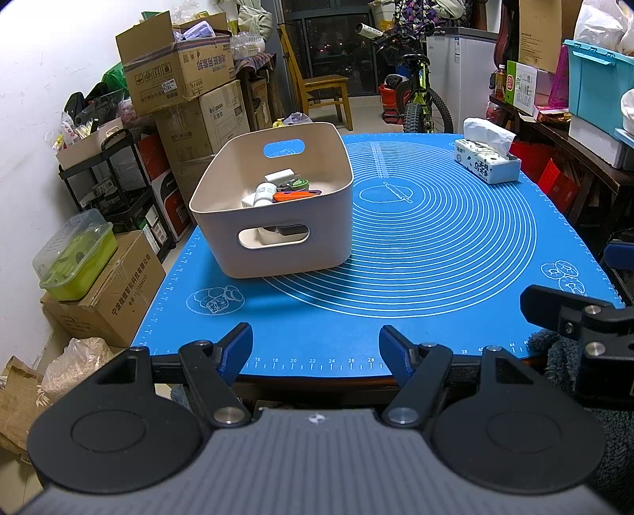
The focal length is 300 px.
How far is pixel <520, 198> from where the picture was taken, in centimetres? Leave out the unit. 46.5
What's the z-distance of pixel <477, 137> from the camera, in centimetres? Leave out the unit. 52.9
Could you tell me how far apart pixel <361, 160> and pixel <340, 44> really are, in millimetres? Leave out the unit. 2902
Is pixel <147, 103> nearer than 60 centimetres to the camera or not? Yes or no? no
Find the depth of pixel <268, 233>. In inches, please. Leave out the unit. 17.3
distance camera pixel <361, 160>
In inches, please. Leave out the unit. 25.2
